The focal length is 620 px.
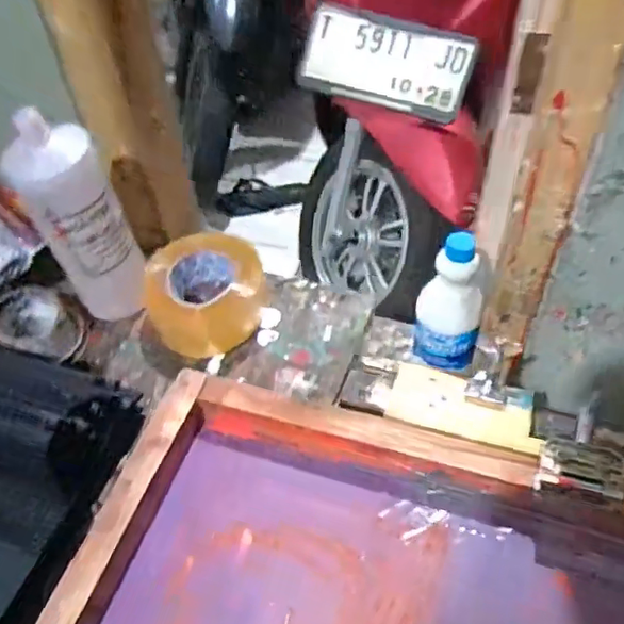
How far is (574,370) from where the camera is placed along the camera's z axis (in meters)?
0.687

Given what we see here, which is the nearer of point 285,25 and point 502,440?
point 502,440

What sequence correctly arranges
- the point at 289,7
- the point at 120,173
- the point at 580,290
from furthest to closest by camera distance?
1. the point at 289,7
2. the point at 120,173
3. the point at 580,290

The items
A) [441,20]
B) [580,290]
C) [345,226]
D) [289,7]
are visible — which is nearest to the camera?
[580,290]

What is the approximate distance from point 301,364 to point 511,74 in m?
0.340

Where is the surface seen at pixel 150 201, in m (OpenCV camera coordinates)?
(-0.188, -0.125, 0.724)

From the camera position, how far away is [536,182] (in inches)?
22.03

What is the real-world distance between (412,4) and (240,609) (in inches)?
39.38

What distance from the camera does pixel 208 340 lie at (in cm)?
64.6

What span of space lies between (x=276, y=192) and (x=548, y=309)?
4.386 ft

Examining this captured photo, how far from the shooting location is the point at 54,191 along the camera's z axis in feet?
1.785

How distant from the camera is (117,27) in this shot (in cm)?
62.0

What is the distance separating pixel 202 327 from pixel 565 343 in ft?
1.260

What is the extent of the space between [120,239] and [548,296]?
43.7 cm

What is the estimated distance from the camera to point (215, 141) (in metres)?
1.718

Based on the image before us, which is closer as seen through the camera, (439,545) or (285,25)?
(439,545)

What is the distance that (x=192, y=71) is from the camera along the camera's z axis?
5.366 feet

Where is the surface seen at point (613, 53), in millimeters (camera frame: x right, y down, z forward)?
(215, -182, 474)

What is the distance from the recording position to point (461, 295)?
69.8 centimetres

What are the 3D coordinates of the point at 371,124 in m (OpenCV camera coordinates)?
(0.110, -0.352, 1.226)

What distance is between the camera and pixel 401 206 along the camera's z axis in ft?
4.084

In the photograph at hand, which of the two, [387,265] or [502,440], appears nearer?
[502,440]

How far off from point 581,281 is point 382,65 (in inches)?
23.82
